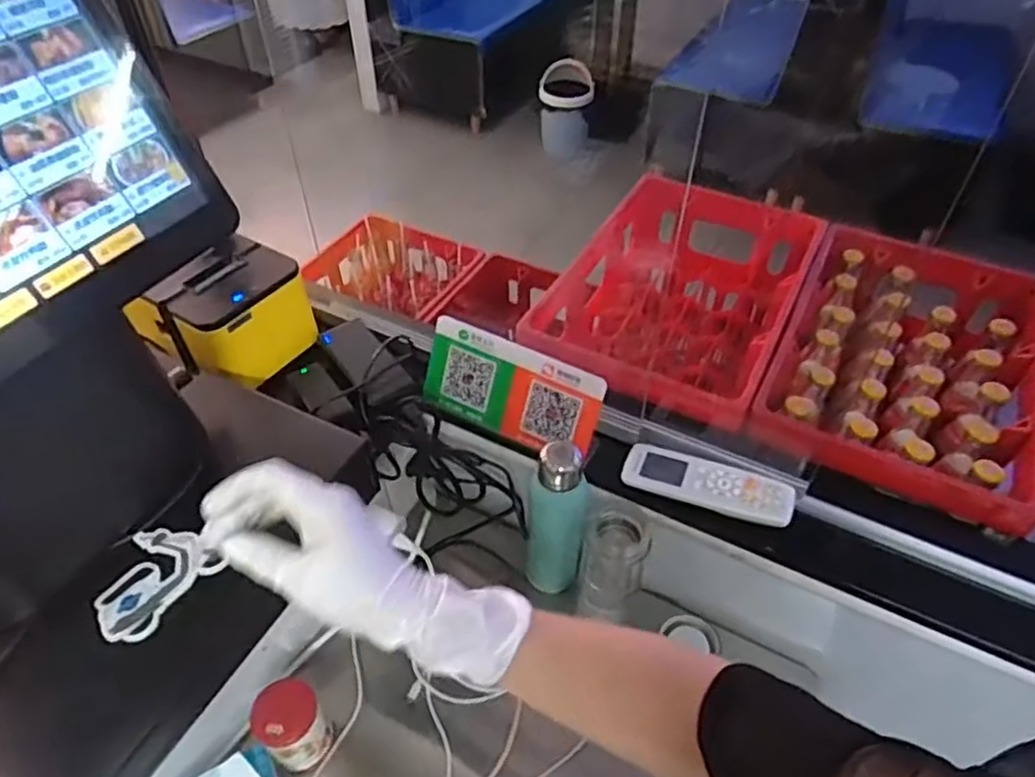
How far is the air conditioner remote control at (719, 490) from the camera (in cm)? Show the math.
Edges: (625, 458), (795, 510)
Actual span across the line of sight ≈ 17.4 cm
Span in pixels = √((795 - 625)² + (510 - 458)²) = 178 px
Focal length ≈ 680 px
Depth = focal length · actual span / span in pixels = 680 · 17.4 / 178 = 66.5 cm
